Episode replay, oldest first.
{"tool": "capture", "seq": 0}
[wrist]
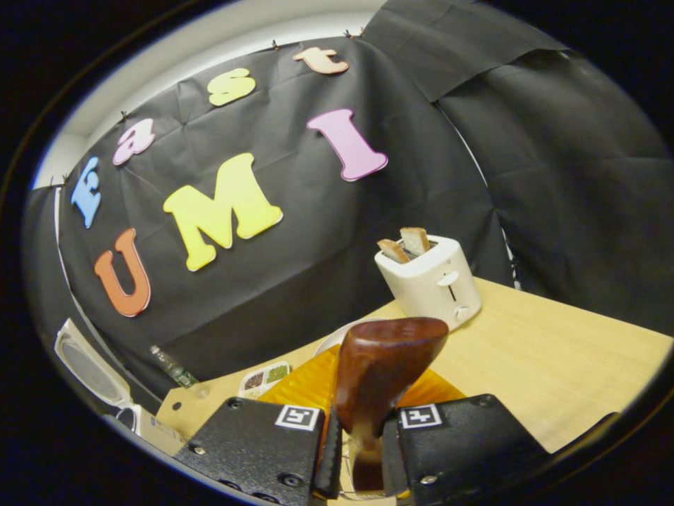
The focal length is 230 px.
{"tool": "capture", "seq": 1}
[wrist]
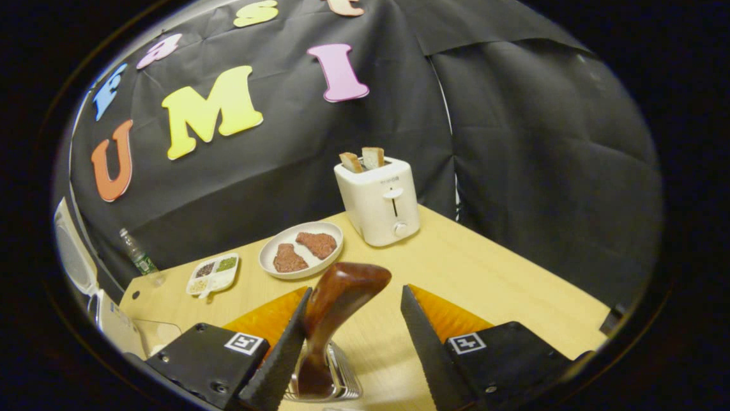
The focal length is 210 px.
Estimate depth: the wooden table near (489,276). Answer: 10.0 inches
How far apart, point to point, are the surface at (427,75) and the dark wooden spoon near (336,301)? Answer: 39.8 inches
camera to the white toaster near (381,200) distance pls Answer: 13.7 inches
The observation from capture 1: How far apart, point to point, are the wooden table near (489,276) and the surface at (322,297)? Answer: 10.9 inches
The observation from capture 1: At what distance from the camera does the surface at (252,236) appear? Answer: 24.3 inches
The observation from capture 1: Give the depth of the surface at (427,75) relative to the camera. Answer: 28.7 inches
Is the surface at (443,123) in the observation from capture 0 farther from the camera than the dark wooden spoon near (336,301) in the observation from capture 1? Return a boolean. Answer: True
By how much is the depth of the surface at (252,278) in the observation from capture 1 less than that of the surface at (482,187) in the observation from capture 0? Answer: 14.6 inches
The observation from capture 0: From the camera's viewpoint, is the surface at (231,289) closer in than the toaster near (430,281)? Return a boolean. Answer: False
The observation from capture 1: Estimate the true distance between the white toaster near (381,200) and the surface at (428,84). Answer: 29.9 inches
